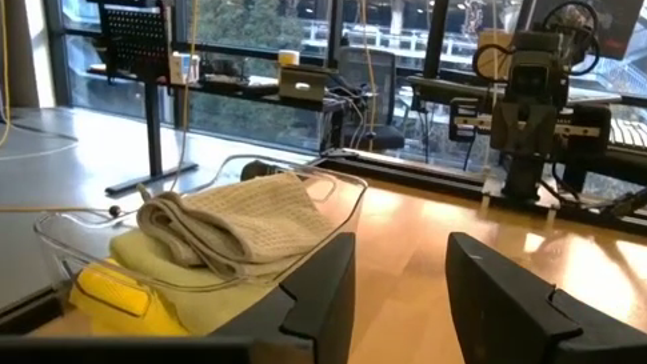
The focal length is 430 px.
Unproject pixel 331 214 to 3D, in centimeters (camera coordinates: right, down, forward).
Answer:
(1.0, 3.6, 48.3)

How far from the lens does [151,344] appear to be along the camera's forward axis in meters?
0.036

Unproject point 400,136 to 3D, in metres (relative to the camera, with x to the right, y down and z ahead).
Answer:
(0.583, -0.339, 3.192)

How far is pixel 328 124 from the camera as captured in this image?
248.9 cm

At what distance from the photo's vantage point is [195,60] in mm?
2524

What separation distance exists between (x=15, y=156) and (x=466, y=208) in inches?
156.47

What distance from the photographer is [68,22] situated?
16.213 ft

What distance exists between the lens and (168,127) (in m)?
4.309

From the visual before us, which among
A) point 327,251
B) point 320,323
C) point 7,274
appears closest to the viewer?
point 320,323

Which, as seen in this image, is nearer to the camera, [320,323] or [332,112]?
[320,323]

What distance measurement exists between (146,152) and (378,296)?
3850 millimetres

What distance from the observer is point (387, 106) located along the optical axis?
11.562 ft

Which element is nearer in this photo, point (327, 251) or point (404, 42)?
point (327, 251)

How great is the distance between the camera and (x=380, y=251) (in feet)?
1.811

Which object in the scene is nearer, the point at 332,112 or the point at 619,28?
the point at 619,28

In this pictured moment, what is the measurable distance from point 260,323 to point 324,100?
6.906 ft

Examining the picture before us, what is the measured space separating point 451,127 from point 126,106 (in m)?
4.856

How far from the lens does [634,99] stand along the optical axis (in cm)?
290.8

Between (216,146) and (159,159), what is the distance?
0.864 meters

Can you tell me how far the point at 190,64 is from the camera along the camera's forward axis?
8.065 feet

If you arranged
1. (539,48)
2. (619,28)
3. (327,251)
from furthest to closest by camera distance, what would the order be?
1. (619,28)
2. (539,48)
3. (327,251)

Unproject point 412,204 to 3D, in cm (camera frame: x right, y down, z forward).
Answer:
(15.1, 3.8, 71.4)

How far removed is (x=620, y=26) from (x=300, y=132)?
2989 millimetres
